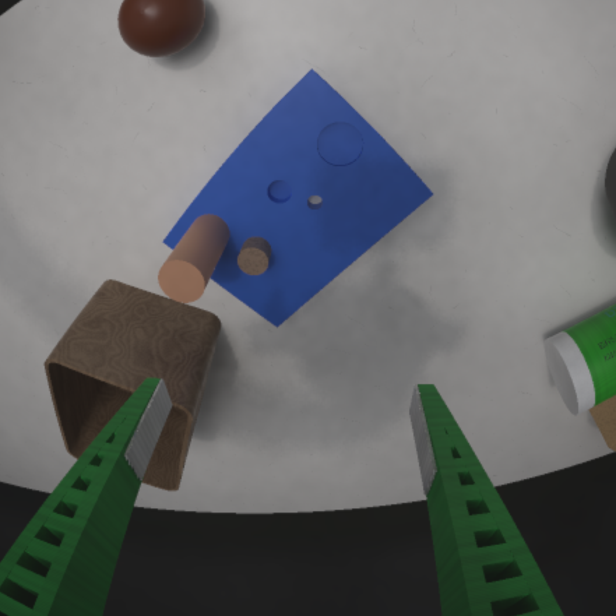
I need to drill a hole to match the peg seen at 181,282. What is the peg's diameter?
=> 0.9 inches
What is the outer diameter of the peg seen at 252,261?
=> 0.7 inches
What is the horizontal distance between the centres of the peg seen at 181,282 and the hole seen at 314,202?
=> 2.5 inches
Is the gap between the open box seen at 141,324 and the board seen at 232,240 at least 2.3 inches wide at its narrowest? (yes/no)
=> no
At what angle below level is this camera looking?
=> 54°
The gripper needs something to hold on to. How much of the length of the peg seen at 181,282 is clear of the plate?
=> 2.2 inches
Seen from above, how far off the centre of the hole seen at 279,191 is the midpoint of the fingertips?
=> 0.7 inches
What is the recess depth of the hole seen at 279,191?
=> 0.3 inches
